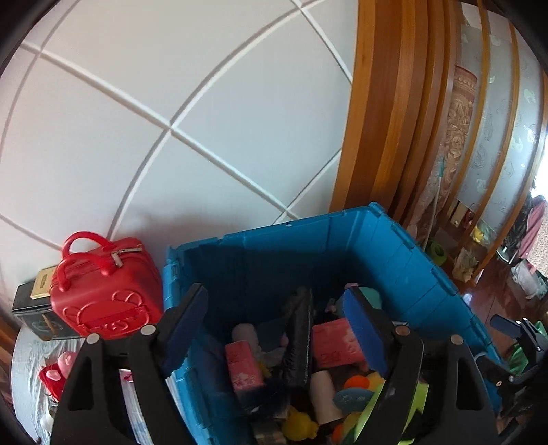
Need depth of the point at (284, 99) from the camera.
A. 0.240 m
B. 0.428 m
B.
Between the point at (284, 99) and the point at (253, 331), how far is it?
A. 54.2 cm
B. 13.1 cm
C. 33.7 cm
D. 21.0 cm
A.
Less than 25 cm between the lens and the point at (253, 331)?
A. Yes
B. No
B.
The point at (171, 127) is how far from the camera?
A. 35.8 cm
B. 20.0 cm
A.
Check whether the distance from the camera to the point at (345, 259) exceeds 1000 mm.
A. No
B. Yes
A.
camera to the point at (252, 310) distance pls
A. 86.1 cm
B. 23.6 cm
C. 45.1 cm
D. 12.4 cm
C.
